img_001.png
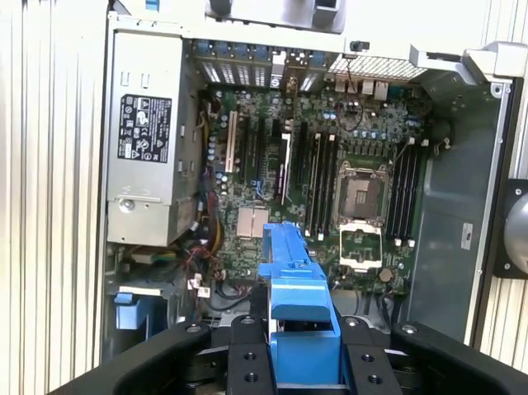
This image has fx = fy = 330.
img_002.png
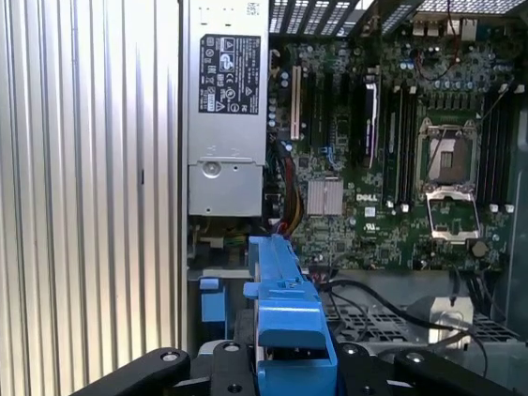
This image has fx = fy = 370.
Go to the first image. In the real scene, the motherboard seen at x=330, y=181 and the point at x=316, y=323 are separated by thirty-eight centimetres, point to point.
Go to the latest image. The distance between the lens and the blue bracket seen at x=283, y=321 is eleven centimetres.
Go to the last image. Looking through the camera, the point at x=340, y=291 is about fifty centimetres away.
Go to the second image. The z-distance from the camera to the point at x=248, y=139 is thirty-two centimetres.
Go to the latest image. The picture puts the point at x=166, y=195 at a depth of fifty centimetres.
